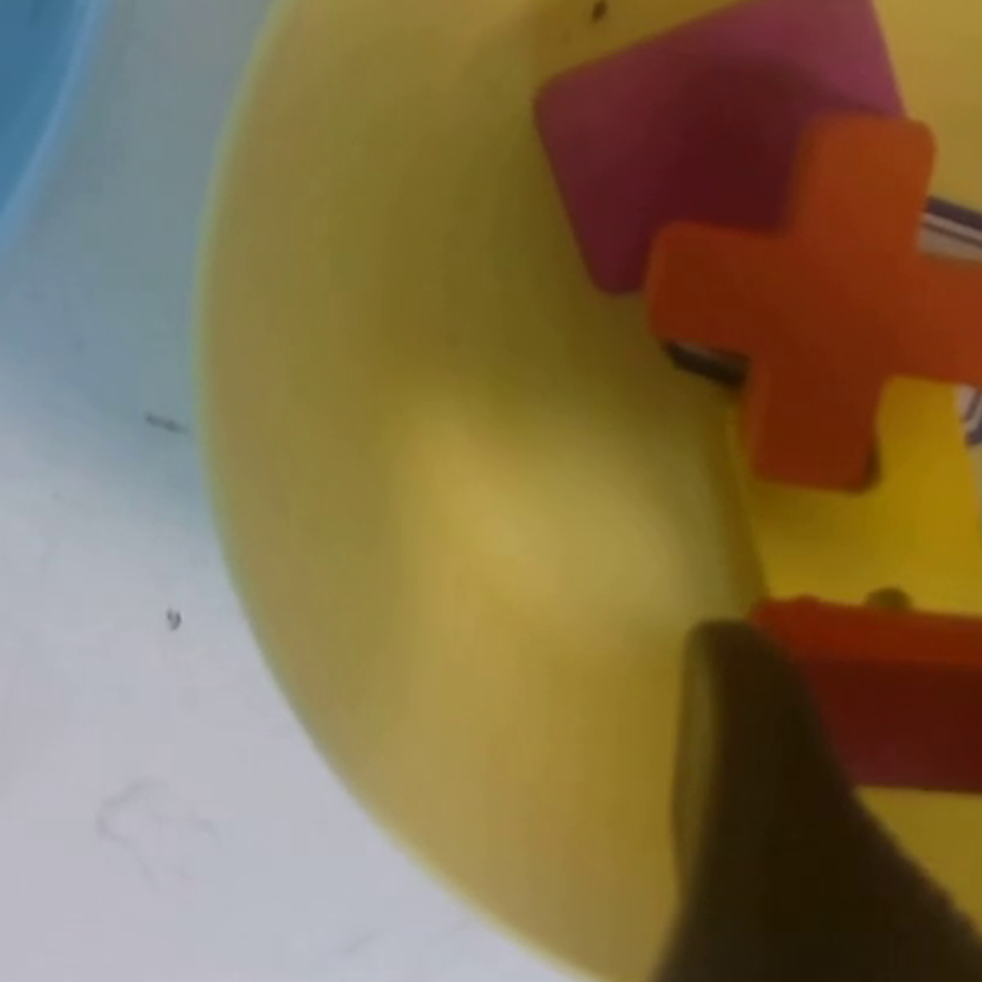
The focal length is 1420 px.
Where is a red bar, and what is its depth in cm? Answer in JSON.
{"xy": [950, 702], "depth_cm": 11.9}
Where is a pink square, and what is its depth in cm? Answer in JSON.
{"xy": [725, 112], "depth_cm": 13.9}
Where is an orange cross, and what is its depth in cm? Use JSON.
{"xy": [841, 303], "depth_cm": 13.1}
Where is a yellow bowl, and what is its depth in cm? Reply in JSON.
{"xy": [397, 537], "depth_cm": 15.0}
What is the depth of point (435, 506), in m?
0.157
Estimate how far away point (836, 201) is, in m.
0.129
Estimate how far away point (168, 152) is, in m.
0.161
